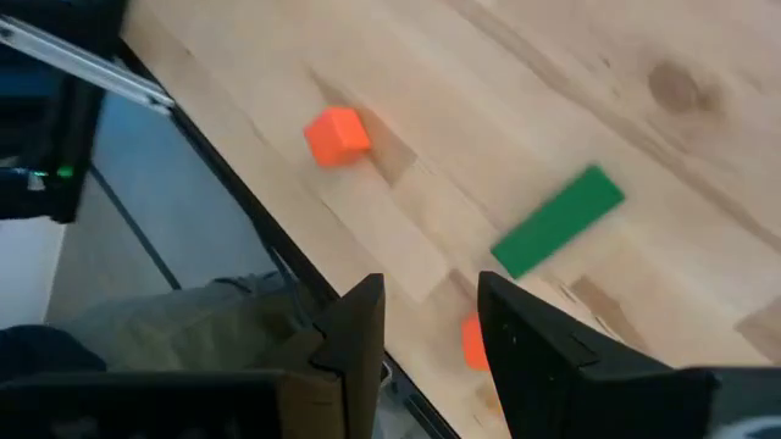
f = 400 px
Q1. If the image is covered over from the top downward, is the salmon cube at 336,134 hidden before the green bar?
A1. Yes.

Q2. Suppose a sheet of paper hides the photo's right half. Would most of the green bar be hidden?
A2. Yes.

Q3. For a loop over y counting up from 0 in top-left-origin pixel coordinates, which is reached first, the green bar or the salmon cube at 336,134?
A3. The salmon cube.

Q4. If things can only be pushed rightward in the camera's view, which of the salmon cube at 336,134 or the green bar should be pushed to widen the gap between them?
A4. The green bar.

